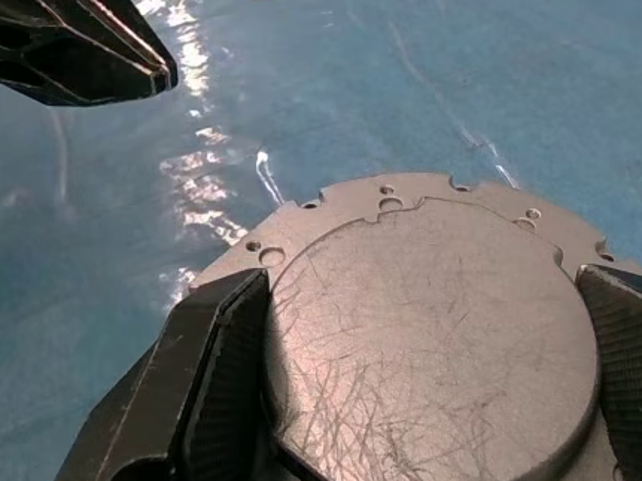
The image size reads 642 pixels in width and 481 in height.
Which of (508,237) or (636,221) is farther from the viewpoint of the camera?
(636,221)

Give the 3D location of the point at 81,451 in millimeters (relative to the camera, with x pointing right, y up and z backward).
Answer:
(-25, -23, -64)

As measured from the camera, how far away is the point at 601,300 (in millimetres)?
91

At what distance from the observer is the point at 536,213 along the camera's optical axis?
115 millimetres

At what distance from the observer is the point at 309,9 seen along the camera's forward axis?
276 mm

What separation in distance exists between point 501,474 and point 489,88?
0.525 ft

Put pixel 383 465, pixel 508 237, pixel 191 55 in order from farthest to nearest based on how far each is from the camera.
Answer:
pixel 191 55 → pixel 508 237 → pixel 383 465

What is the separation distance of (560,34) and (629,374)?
177 mm

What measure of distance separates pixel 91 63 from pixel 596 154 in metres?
0.139

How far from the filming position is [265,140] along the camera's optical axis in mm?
211

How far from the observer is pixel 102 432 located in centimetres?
6.6

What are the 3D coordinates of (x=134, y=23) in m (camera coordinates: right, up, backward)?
(-0.036, 0.042, -0.116)

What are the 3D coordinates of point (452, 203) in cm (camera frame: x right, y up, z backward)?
(2.5, 0.7, -11.2)

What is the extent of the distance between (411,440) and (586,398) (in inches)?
1.02

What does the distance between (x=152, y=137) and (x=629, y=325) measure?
7.34 inches

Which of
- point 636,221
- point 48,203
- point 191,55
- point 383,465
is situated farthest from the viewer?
point 191,55

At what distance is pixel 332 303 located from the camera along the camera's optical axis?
99 mm

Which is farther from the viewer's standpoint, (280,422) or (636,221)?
(636,221)

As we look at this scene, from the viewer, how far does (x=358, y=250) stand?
10.6 centimetres

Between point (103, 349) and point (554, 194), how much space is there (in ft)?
0.431

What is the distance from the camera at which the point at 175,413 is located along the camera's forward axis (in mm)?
66

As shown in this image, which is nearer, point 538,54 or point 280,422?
point 280,422

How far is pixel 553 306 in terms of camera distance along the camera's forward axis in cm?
9.4
